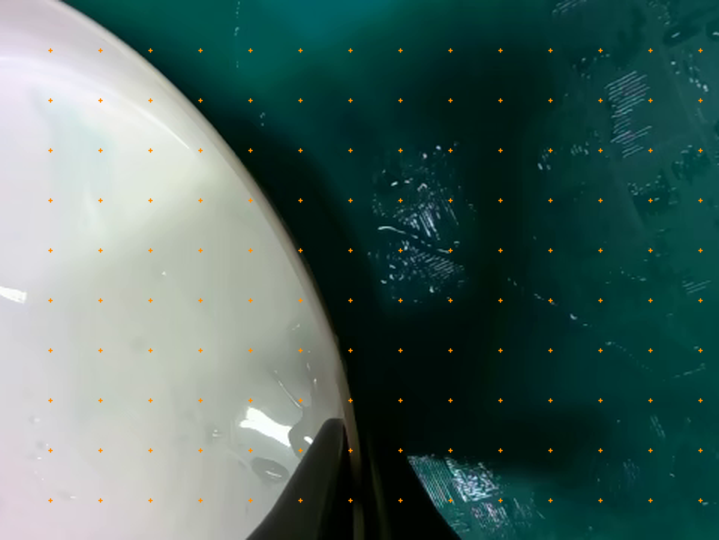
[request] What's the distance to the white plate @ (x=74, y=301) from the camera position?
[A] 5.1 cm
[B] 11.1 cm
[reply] [B]
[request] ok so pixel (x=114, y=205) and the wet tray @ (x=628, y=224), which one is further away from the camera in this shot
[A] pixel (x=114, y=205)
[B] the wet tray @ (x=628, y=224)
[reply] [A]
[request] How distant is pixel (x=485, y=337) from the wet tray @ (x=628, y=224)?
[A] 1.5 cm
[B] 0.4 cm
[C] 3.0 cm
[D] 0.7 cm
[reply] [C]
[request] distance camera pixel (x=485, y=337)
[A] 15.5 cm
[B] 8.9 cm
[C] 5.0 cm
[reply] [B]
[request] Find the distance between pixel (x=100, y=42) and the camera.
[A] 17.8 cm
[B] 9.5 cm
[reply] [B]
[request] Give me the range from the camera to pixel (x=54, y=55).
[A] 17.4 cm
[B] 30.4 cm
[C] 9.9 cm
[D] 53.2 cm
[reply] [C]
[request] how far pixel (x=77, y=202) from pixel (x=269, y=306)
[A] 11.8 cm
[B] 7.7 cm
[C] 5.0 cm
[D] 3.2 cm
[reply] [C]
